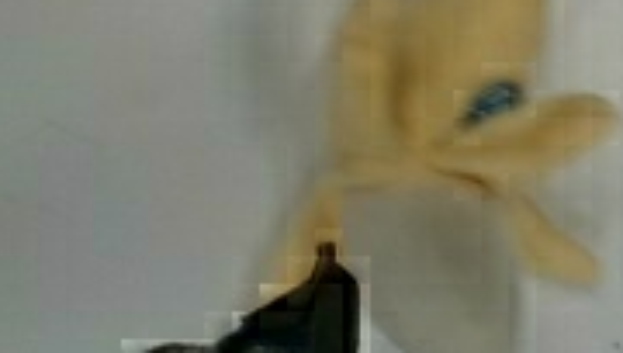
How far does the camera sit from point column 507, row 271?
Approx. 28.9 cm.
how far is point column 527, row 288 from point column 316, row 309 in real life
Approx. 16.1 cm.
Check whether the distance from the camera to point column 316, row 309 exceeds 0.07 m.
Yes.
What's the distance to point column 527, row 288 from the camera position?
Approx. 28.8 cm.
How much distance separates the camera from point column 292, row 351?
Approx. 12.9 cm.
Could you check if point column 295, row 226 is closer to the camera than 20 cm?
No.
